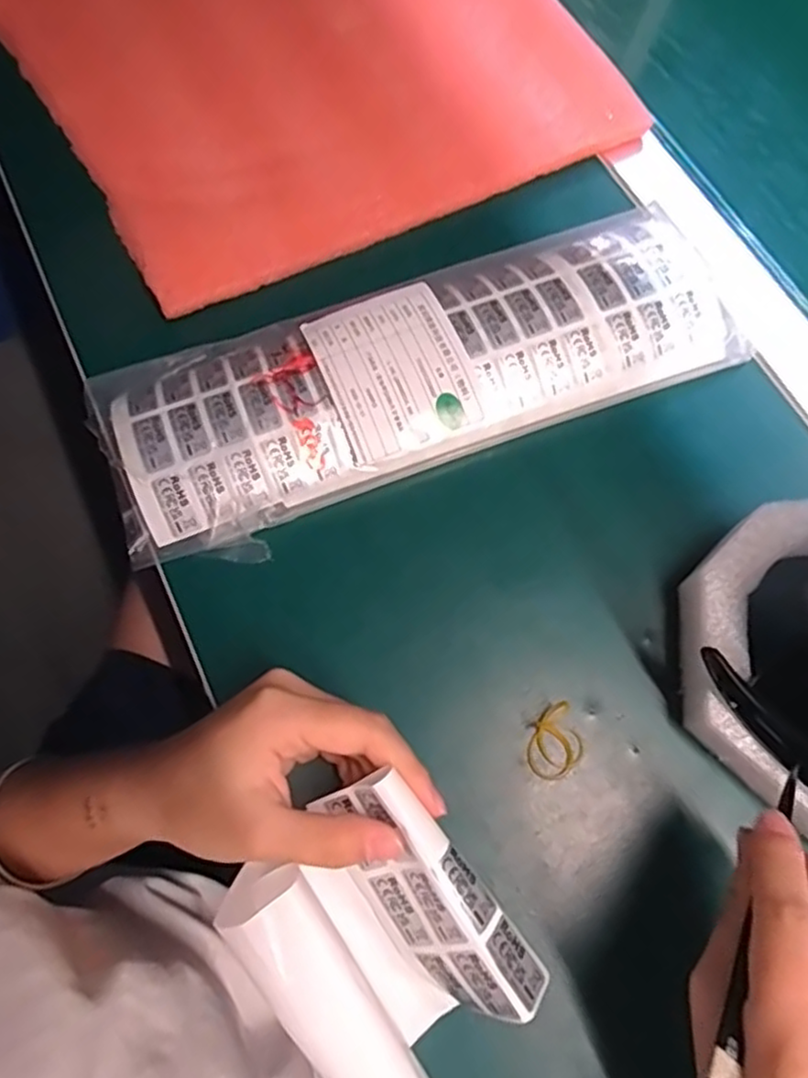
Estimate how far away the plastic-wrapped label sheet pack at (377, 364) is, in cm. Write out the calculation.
Opposite edges: (120, 479), (718, 295)
True size ≈ 34.0 cm
Size in the image = √((718 - 120)² + (479 - 295)²) = 626 px
Focal length ≈ 680 px
Depth = focal length × true size / size in the image = 680 × 34.0 / 626 = 36.9 cm
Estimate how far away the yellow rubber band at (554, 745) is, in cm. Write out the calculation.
Opposite edges: (554, 702), (554, 781)
True size ≈ 3.7 cm
Size in the image = 781 - 702 = 79 px
Depth = focal length × true size / size in the image = 680 × 3.7 / 79 = 31.8 cm
